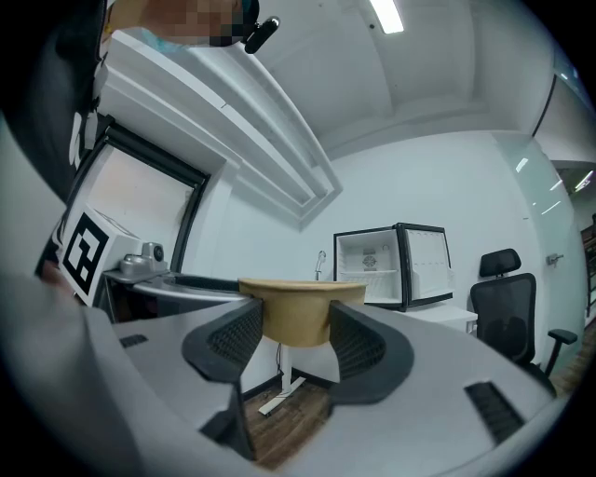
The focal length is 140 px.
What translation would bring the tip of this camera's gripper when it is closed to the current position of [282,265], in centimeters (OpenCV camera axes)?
(-14.0, 25.0, 117.8)

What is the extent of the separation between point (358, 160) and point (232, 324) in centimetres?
185.9

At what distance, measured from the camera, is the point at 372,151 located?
1429mm

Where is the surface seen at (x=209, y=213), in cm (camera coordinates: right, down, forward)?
(-52.3, -11.6, 73.7)

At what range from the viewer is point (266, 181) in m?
1.25

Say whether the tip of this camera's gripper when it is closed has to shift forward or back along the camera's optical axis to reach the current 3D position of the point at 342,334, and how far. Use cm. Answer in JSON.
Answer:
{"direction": "back", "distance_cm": 1.9}

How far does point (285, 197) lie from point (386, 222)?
1.02 metres

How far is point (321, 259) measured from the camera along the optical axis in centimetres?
106.5

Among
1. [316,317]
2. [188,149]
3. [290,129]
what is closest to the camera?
[316,317]

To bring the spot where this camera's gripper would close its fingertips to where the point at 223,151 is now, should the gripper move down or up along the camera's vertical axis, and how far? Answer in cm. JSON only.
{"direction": "up", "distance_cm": 63.1}

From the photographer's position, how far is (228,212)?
92.1cm

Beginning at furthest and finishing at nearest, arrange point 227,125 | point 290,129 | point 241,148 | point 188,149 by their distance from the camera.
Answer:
point 290,129 > point 241,148 > point 227,125 > point 188,149

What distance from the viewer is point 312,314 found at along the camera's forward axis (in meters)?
0.10

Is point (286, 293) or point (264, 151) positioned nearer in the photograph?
point (286, 293)

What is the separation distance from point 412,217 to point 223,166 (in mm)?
1531

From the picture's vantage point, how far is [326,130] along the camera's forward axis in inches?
74.87

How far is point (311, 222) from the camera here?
1.56 meters

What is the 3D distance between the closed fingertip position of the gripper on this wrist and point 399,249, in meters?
0.82

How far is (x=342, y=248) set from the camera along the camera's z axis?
39.08 inches

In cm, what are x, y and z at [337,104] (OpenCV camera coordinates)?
(54.4, -178.9, 150.4)

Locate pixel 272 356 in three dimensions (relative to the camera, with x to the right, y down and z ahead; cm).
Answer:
(-18.1, 85.5, 78.4)

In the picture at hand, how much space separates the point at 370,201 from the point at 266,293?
4.590 ft

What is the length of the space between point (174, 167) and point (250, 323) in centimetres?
125.0

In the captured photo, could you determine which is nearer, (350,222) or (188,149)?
(188,149)

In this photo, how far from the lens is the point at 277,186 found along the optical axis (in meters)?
1.39

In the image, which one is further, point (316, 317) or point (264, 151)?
point (264, 151)

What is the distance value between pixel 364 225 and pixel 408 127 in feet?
5.00
